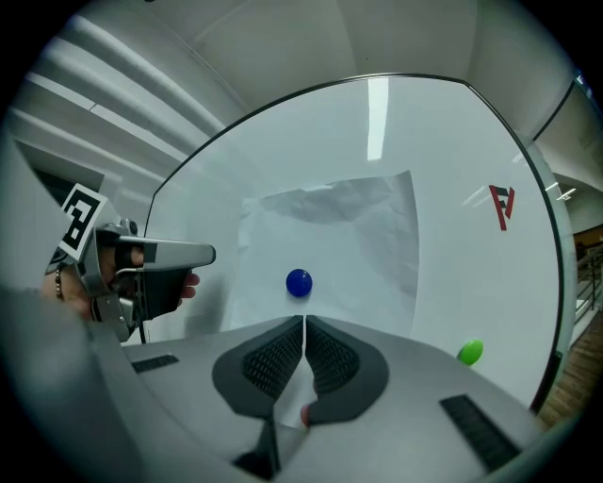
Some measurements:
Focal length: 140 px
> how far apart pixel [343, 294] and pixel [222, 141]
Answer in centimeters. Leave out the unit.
42.3
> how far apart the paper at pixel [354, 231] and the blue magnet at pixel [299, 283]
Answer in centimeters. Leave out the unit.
7.7
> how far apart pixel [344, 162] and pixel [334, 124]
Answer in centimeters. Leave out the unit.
8.2
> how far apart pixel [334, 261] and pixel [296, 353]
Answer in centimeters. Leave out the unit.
8.9
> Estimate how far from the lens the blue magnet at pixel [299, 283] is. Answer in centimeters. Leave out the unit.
14.0
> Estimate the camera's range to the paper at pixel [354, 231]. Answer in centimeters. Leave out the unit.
14.1
